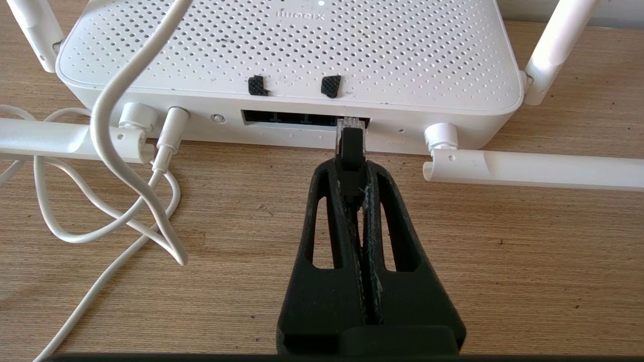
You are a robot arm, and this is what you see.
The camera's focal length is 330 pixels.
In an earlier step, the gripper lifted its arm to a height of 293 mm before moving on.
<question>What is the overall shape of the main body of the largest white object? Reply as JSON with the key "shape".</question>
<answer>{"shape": "rectangular with rounded corners"}</answer>
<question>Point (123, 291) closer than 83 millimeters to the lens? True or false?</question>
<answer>false</answer>
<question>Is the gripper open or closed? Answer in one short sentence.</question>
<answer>The gripper is closed on a small item.</answer>
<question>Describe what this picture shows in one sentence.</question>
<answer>A black gripper holds a small connector up to the ports of a white router with antennas, which sits on a wood-grain surface beside white cords.</answer>
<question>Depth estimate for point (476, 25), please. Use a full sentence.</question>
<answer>In this image, the depth of point (476, 25) is roughly 171 millimeters.</answer>
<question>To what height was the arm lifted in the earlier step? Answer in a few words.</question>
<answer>293 mm</answer>
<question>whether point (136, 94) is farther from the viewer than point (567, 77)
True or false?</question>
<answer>false</answer>
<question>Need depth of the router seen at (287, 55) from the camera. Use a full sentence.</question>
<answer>The router seen at (287, 55) is at a depth of 160 millimeters.</answer>
